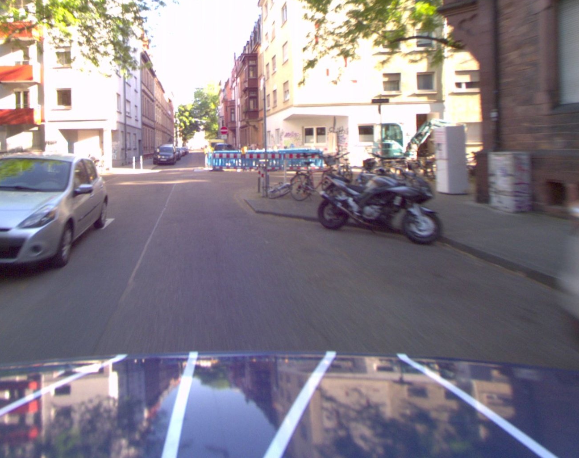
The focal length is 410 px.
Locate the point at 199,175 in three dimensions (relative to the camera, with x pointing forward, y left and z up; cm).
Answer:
(1962, 453, 254)

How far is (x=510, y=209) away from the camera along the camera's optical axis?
8.98m

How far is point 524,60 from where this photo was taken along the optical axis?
28.3 ft

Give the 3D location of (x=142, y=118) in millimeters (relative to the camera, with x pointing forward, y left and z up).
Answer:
(38536, 15134, 11035)

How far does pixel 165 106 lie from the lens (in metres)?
68.2

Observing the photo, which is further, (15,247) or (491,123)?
(491,123)

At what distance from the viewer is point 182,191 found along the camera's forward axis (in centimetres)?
1393

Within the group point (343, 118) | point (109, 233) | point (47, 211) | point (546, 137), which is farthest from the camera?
point (343, 118)

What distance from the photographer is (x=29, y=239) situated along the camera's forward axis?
4478 millimetres

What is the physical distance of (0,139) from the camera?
22.7 m

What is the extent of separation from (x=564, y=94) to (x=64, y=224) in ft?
28.5

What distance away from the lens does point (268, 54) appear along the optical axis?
1326 inches

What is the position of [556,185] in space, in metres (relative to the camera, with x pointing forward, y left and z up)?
(8.36, -4.46, 0.87)

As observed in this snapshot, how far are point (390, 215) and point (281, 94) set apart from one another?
24.7 metres

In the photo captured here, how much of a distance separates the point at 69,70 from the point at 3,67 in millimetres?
3964

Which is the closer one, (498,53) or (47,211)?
(47,211)

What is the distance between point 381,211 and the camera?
7.08m

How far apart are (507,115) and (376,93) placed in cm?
1830

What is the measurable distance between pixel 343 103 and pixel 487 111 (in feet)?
57.8

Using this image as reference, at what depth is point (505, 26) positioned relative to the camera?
8.92 meters

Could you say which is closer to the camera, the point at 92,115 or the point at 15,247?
the point at 15,247

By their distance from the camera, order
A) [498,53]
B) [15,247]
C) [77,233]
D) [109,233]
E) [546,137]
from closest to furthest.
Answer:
[15,247] < [77,233] < [109,233] < [546,137] < [498,53]

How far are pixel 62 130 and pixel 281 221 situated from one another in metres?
21.5
